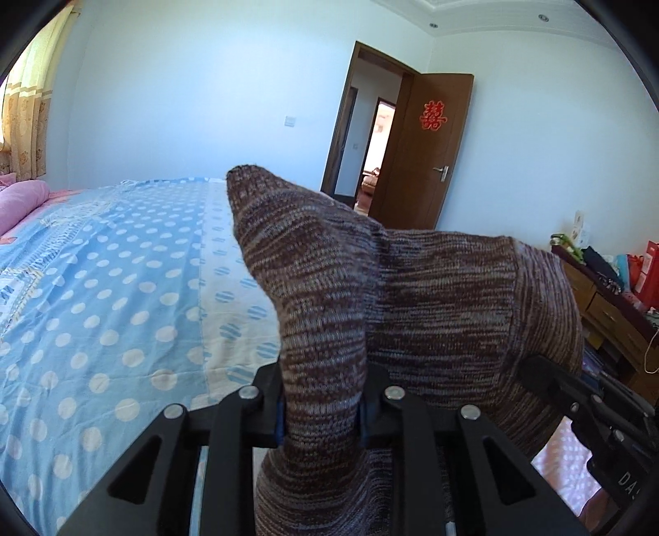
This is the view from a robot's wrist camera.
range pixel x=442, y=148 to pixel x=117, y=275 (centimeters):
246.5
distant one of pixel x=326, y=140, pixel x=309, y=256:
pixel x=326, y=140
range to pixel x=345, y=316 (centimeters):
9.0
pixel x=117, y=275 depth (centimeters):
34.5
distance from camera to pixel x=442, y=148 (centimeters):
190.2
